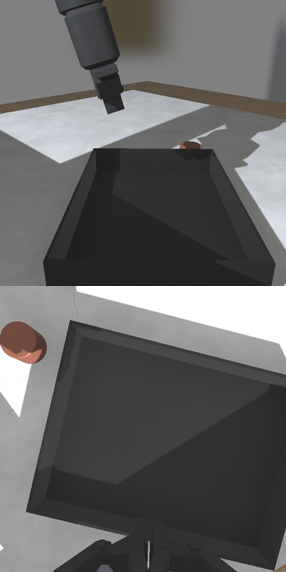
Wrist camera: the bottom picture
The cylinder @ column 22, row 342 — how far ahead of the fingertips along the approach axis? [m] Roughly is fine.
0.12 m
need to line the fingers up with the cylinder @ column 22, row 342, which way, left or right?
left
